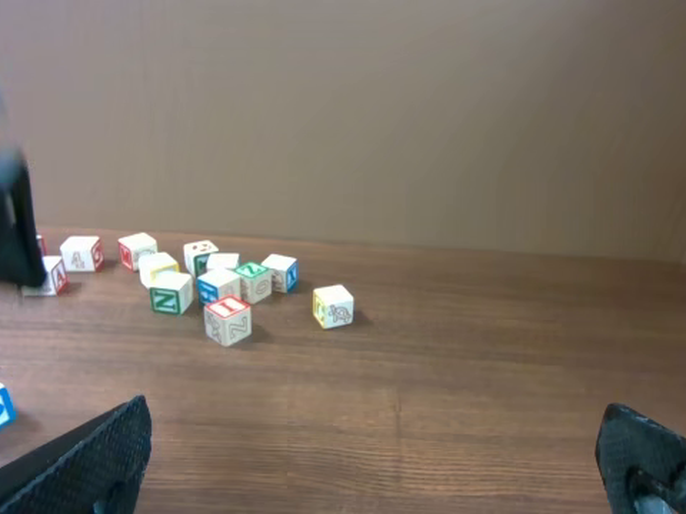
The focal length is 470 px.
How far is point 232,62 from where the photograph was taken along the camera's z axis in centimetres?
55.2

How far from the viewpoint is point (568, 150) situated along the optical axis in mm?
588

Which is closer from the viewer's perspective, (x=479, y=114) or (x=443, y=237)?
(x=479, y=114)

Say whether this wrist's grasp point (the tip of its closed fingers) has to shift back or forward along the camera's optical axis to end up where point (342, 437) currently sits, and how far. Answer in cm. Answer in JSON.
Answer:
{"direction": "forward", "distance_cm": 23.2}

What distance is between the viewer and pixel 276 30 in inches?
21.13

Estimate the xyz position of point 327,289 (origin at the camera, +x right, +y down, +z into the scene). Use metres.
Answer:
(-0.013, 0.031, 0.452)

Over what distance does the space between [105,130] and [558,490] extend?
2.001 feet

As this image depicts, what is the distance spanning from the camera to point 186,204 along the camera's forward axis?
0.63m

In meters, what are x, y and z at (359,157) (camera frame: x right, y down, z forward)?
(0.022, -0.128, 0.598)

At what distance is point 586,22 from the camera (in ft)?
1.72

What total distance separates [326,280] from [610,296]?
344 millimetres

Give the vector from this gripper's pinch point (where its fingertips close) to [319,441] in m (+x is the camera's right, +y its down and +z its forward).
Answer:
(-0.022, 0.093, 0.228)

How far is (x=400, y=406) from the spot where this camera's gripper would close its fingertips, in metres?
0.28

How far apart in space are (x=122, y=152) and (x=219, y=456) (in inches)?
17.34

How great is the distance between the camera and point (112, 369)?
0.38 metres

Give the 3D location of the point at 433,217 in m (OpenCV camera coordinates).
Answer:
(0.126, -0.054, 0.632)

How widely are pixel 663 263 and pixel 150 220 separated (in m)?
0.73

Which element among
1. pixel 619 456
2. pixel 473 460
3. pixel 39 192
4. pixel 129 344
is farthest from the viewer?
pixel 39 192

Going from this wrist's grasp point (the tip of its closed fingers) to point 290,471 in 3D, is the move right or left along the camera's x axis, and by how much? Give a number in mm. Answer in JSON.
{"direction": "left", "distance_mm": 39}

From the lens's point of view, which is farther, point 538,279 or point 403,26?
point 538,279

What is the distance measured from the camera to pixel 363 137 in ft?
1.93

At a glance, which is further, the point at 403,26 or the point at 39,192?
the point at 39,192

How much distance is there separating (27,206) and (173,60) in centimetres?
36.5

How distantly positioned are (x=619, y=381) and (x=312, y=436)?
276 millimetres

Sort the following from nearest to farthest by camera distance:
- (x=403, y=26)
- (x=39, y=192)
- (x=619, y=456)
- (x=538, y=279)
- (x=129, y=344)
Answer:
(x=619, y=456) < (x=129, y=344) < (x=403, y=26) < (x=538, y=279) < (x=39, y=192)

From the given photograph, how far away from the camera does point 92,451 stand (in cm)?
7.9

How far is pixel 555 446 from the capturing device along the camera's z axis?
32.6 cm
